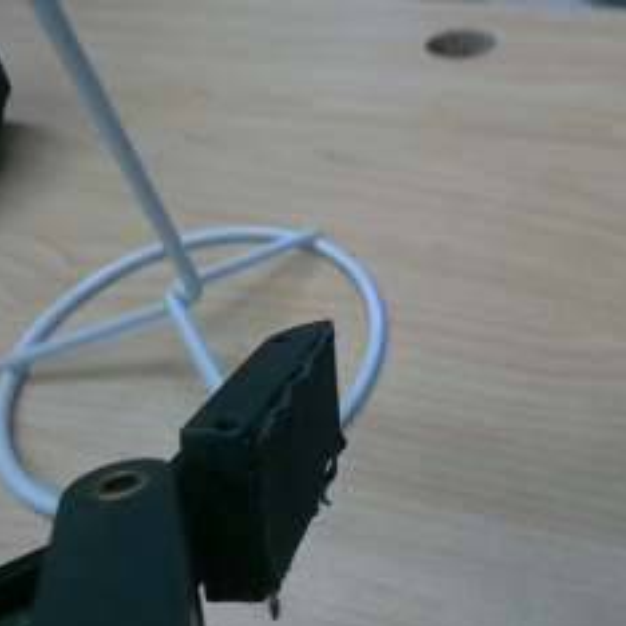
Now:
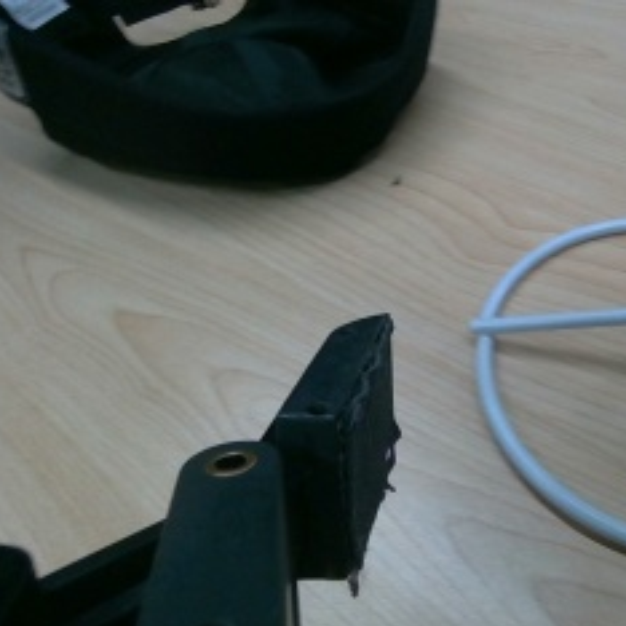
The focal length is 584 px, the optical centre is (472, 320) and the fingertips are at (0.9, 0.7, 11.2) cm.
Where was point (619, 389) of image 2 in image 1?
[138, 389]
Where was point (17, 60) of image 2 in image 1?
out of view
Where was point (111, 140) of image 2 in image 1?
out of view
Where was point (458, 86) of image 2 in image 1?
[56, 142]
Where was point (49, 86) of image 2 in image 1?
out of view
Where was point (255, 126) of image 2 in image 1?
out of view
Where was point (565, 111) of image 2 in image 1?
[157, 149]
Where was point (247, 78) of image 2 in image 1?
out of view
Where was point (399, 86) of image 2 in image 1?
out of view
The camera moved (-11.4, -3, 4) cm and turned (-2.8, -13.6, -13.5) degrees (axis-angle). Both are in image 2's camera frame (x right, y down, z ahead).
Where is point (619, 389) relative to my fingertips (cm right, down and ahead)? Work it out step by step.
Match in image 1: (138, 389)
Lens distortion: small
With the camera's turn undone = (138, 389) rotated by (2.8, 13.6, 13.5) degrees = (299, 298)
Parallax in x = 299 - 619 = -320 px
Pixels from centre = 299 - 472 = -173 px
Depth = (focal length * move right - pixels from centre * move ahead) / parallax = (584 * (-11.4) - (-173) * 4) / (-320) = (-6657.6 - (-692)) / (-320) = -5965.6 / (-320) = 18.6 cm
Right of the camera = (x - centre x) * depth / focal length = (619 - 472) * 18.6 / 584 = 4.7 cm
Down from the camera = (y - centre y) * depth / focal length = (389 - 320) * 18.6 / 584 = 2.2 cm
Offset = (right, down, depth) - fingertips = (4.7, 2.2, 18.6) - (0.9, 0.7, 11.2) = (3.8, 1.5, 7.4) cm
Between the fingers? no
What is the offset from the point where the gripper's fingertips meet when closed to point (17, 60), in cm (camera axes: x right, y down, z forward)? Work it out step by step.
Match in image 1: out of view, so can't triangulate
Depth ≈ 24.3 cm
Right of the camera ≈ -19.2 cm
Down from the camera ≈ -11.0 cm
Offset = (right, down, depth) - fingertips = (-19.2, -11.0, 24.3) - (0.9, 0.7, 11.2) = (-20.1, -11.7, 13.1) cm
Between the fingers? no
